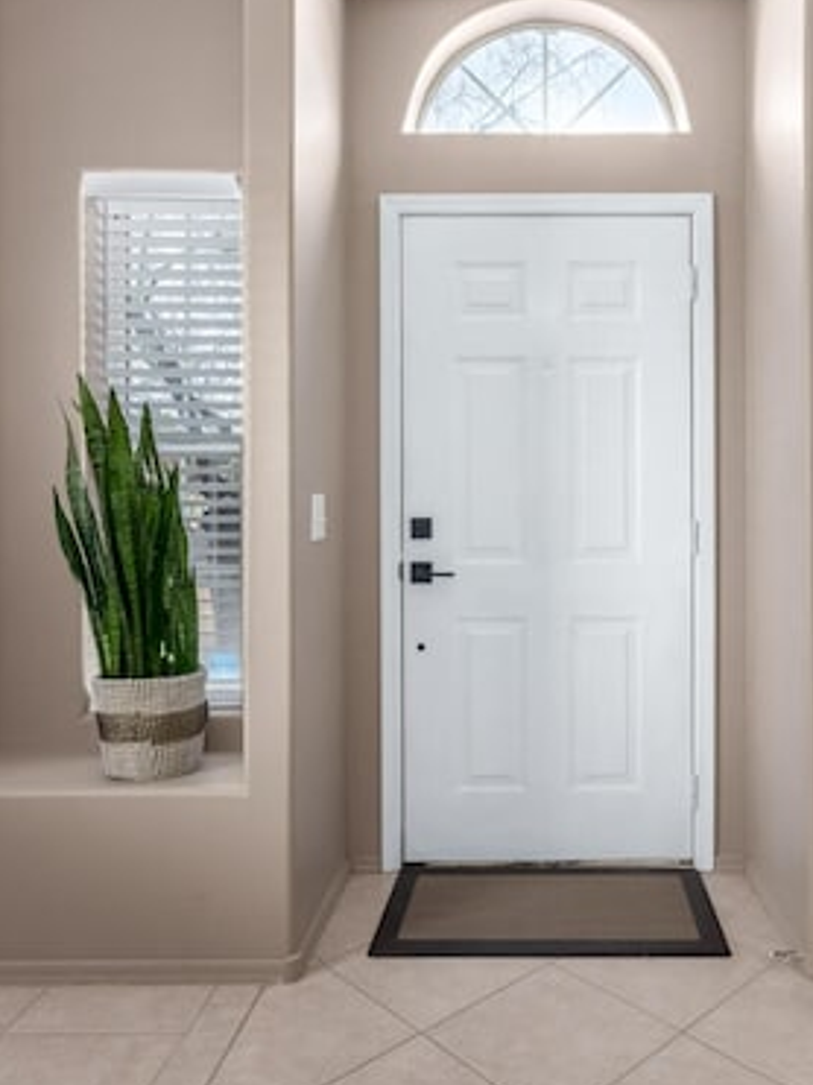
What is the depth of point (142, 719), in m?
2.566
